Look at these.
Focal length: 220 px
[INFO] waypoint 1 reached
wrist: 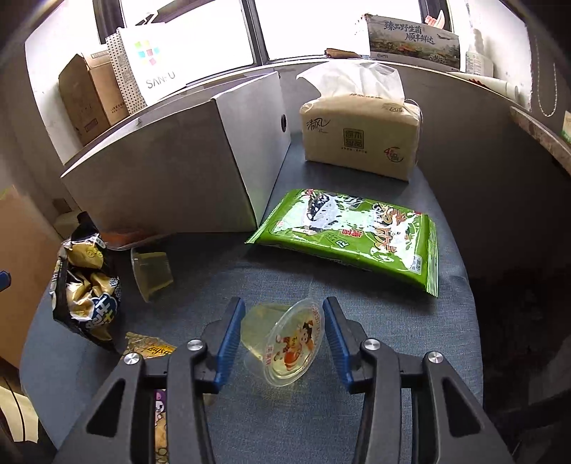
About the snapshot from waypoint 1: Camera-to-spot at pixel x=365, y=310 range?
Approximately 5.2 inches.
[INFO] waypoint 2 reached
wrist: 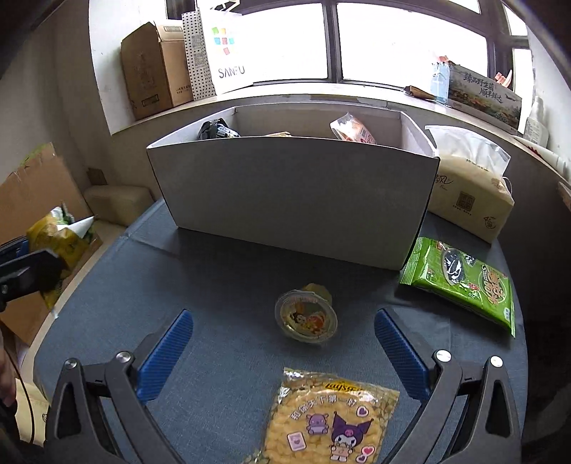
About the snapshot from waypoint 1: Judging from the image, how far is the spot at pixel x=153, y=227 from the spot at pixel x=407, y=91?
Approximately 16.9 inches.
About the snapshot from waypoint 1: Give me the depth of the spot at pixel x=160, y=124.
Approximately 4.9 inches.
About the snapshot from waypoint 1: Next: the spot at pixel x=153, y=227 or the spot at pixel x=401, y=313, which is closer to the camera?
The spot at pixel x=401, y=313.
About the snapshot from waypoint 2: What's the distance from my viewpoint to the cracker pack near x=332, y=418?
Approximately 4.0 inches.
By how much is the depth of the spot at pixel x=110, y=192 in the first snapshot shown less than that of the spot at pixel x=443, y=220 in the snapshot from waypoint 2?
2.3 inches.
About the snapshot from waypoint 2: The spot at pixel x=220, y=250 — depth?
Approximately 9.5 inches.
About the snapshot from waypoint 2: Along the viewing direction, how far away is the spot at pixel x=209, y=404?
Approximately 5.0 inches.
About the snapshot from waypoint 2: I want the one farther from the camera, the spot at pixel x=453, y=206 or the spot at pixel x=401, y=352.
The spot at pixel x=453, y=206.
